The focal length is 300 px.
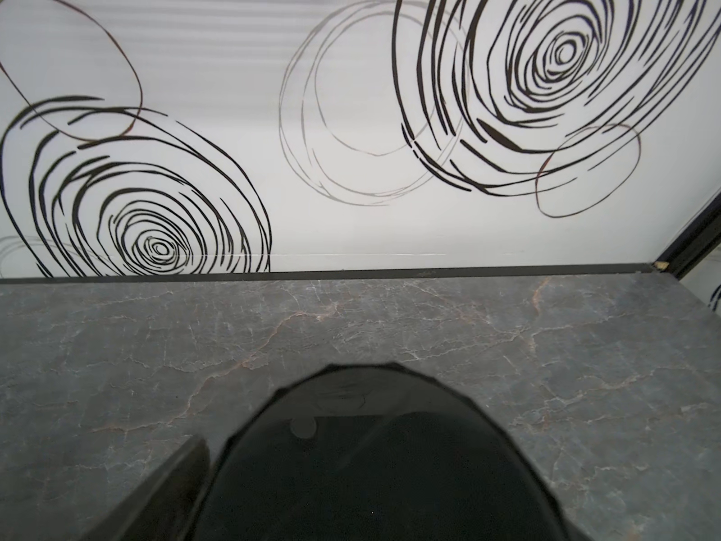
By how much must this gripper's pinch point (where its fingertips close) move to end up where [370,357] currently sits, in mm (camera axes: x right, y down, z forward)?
(17, 37, 232)

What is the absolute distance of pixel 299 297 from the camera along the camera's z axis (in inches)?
14.80

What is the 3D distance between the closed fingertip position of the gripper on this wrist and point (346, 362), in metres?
0.229

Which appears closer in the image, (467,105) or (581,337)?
(467,105)

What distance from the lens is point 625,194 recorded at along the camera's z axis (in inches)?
17.04

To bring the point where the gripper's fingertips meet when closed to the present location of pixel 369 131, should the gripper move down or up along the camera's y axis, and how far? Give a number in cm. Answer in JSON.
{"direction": "up", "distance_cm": 19.6}

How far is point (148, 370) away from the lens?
0.943ft

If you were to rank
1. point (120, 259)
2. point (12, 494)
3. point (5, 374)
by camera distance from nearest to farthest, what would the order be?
point (12, 494), point (5, 374), point (120, 259)

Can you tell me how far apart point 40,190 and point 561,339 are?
2.083 feet

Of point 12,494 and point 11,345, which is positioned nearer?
point 12,494

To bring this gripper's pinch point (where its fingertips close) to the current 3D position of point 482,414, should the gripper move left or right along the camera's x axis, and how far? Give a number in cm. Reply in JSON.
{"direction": "right", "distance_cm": 12.3}

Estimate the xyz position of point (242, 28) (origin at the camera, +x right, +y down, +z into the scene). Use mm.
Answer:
(-109, -207, 269)

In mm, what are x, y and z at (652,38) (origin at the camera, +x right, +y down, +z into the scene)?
(282, -211, 321)

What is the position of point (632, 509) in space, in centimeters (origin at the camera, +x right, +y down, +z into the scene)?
(21.6, 17.8, 25.8)

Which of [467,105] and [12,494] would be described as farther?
[467,105]

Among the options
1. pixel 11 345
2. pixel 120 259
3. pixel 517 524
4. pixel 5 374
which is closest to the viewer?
pixel 517 524

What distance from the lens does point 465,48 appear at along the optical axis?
0.305 metres

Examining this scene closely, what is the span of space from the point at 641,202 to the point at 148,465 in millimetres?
638

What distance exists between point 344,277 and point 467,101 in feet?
0.780

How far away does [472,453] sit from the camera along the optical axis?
9.2 cm

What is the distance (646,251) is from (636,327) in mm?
176

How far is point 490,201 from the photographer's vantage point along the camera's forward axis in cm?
41.5

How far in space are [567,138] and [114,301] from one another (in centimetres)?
56.7

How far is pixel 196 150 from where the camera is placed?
0.328 metres

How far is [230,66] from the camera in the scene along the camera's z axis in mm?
285

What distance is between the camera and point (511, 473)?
0.250 ft

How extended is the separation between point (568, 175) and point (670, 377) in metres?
0.236
